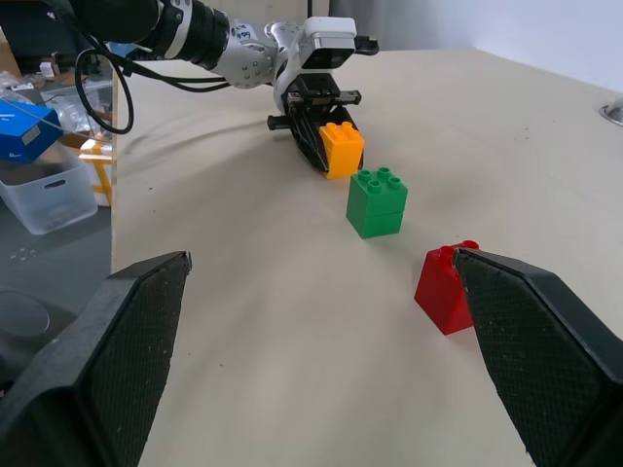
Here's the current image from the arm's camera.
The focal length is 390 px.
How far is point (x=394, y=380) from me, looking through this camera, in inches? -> It's 7.4 in away.
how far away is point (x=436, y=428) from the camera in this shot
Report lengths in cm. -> Somewhere near 16.8 cm.
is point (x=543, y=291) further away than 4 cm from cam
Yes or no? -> yes
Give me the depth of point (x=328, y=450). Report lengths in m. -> It's about 0.160 m away.
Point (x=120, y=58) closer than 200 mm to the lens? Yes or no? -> no
